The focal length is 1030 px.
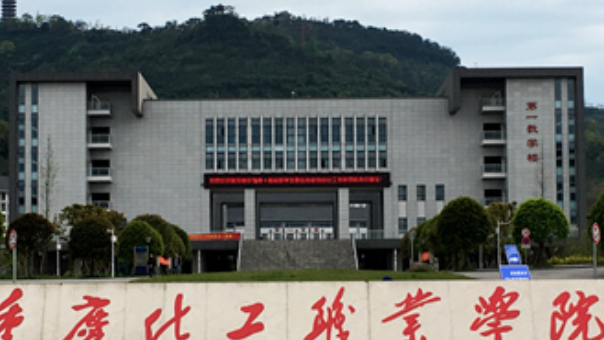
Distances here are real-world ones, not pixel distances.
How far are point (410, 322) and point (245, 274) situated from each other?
28.8 metres

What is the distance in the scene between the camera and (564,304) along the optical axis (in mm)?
16795

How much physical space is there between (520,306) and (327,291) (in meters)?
3.11

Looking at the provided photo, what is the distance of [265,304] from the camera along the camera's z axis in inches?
658

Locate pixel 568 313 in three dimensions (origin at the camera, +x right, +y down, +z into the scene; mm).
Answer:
(4290, 2310, 16731)

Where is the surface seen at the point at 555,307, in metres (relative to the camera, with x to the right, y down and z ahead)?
(4.09, 2.23, 16.78)

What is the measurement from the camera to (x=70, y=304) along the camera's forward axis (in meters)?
16.7

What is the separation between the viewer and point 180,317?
1654cm

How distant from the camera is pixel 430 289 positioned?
16.8 meters

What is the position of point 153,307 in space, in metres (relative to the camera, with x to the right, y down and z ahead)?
(-2.40, 2.22, 16.62)

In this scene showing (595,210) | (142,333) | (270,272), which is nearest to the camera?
(142,333)

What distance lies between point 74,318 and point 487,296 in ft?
21.9

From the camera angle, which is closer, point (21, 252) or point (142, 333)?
point (142, 333)

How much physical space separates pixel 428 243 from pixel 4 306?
202 feet

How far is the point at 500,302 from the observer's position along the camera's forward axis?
16742mm

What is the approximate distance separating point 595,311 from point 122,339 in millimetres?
7627

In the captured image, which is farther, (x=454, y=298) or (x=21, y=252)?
(x=21, y=252)

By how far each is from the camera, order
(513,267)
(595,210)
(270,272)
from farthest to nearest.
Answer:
(595,210), (270,272), (513,267)

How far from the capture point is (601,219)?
6721 centimetres

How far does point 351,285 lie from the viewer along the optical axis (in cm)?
1686

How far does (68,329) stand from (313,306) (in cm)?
394

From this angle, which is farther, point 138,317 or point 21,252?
point 21,252

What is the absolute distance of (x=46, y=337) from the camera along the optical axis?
16428 mm
